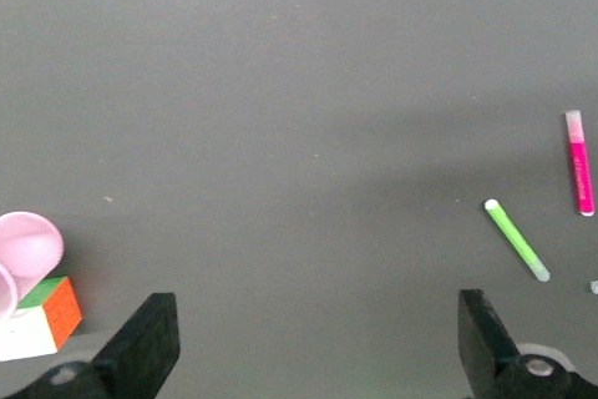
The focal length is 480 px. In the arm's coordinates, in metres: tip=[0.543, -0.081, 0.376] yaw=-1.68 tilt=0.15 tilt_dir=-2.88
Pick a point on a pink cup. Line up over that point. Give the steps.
Pink cup: at (1, 262)
Going straight down, the gripper lands at: (321, 118)
Offset right in the picture ≈ -0.312 m
Offset up in the picture ≈ -0.115 m
Picture right, in the arm's axes = (cos(yaw), sin(yaw)) = (cos(-1.68), sin(-1.68)) = (-0.109, -0.994)
Picture up, in the arm's axes = (-sin(yaw), cos(yaw)) = (0.994, -0.109)
Move = offset right × picture right + offset up × picture up = -0.312 × (-0.109, -0.994) + (-0.115) × (0.994, -0.109) = (-0.080, 0.323) m
Target = tip + move = (0.543, -0.081) + (-0.080, 0.323) = (0.463, 0.242) m
Distance to move = √((-0.080)² + 0.323²) = 0.333 m
Lined up to begin with (within 0.02 m)? 0.333 ≥ 0.02, so no
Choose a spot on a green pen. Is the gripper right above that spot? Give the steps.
Green pen: at (493, 208)
Going straight down, the gripper lands at: (321, 118)
Offset right in the picture ≈ 0.199 m
Offset up in the picture ≈ -0.114 m
Picture right, in the arm's axes = (cos(yaw), sin(yaw)) = (cos(-1.68), sin(-1.68)) = (-0.109, -0.994)
Picture up, in the arm's axes = (-sin(yaw), cos(yaw)) = (0.994, -0.109)
Move = offset right × picture right + offset up × picture up = 0.199 × (-0.109, -0.994) + (-0.114) × (0.994, -0.109) = (-0.135, -0.185) m
Target = tip + move = (0.543, -0.081) + (-0.135, -0.185) = (0.408, -0.266) m
Distance to move = √((-0.135)² + (-0.185)²) = 0.229 m
Lined up (within 0.02 m)? 0.229 ≥ 0.02, so no
